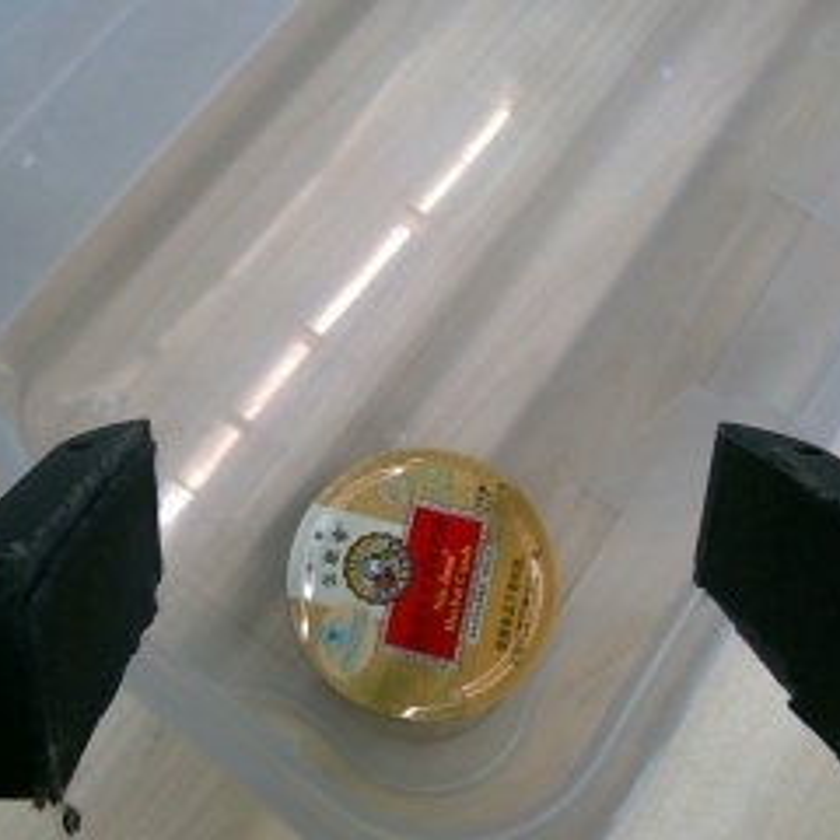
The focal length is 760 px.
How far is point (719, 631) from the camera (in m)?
0.216
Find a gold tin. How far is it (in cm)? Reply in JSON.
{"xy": [425, 586], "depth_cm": 19.6}
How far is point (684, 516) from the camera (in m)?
0.226
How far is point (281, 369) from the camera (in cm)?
24.2
